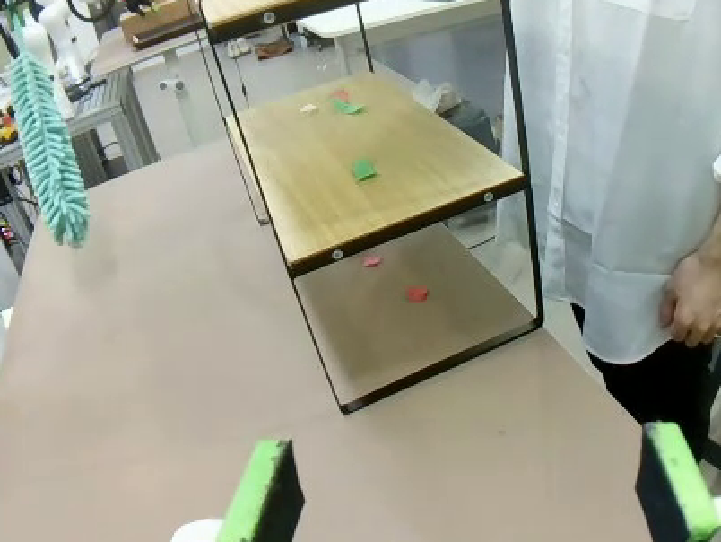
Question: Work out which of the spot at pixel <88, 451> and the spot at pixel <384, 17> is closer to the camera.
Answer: the spot at pixel <88, 451>

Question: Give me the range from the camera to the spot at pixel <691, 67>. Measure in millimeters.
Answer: 541 mm

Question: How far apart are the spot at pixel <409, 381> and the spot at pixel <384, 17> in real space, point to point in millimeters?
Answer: 1531 mm

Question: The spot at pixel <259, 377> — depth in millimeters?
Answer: 630 mm

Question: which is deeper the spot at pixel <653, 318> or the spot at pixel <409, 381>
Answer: the spot at pixel <653, 318>

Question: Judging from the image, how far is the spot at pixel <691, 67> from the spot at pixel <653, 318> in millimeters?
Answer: 308 mm

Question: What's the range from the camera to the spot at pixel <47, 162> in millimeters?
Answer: 788 mm

